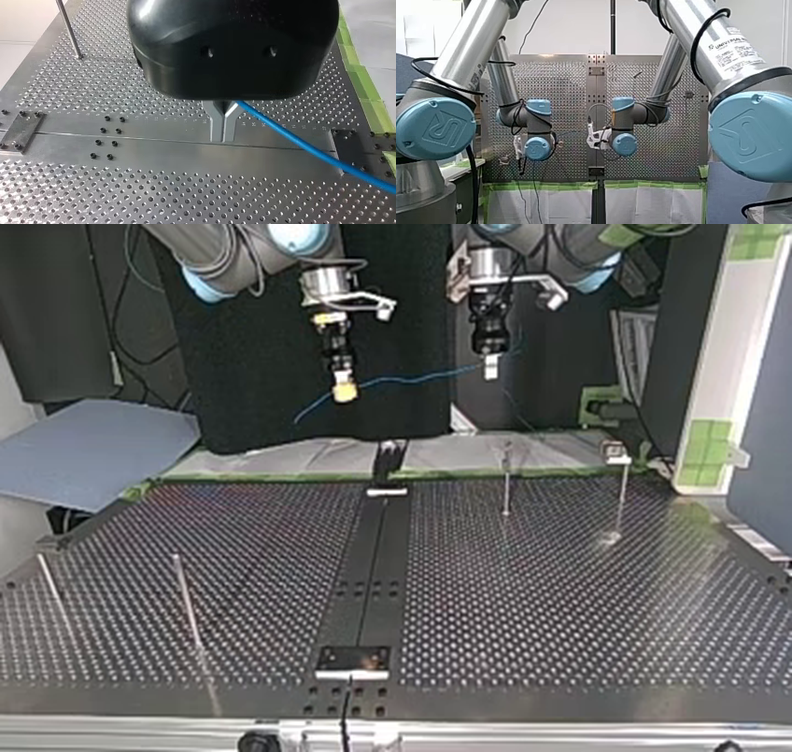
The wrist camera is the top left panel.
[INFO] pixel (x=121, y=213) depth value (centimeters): 44.9
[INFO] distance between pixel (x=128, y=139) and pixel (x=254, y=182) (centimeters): 24.8
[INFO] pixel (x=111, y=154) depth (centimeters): 52.2
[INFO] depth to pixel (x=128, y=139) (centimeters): 54.4
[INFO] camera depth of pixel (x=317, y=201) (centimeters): 47.0
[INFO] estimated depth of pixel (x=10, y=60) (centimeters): 174.9
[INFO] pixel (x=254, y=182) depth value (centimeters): 49.0
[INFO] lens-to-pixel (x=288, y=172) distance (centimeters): 50.5
